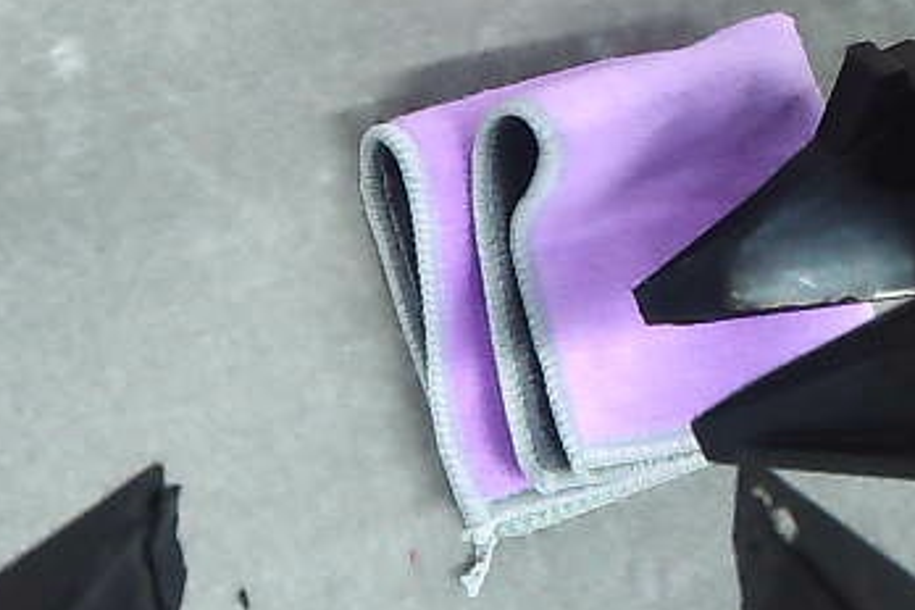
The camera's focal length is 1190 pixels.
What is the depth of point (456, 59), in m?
0.334
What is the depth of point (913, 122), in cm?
25.1
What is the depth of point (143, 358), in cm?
29.2
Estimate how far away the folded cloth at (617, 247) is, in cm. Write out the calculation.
Physical span ≈ 11.5 cm
Opposite edges: (570, 70), (679, 474)
Apparent span = √((679 − 570)² + (474 − 70)²) = 418 px
Depth = focal length × physical span / apparent span = 1190 × 11.5 / 418 = 32.7 cm
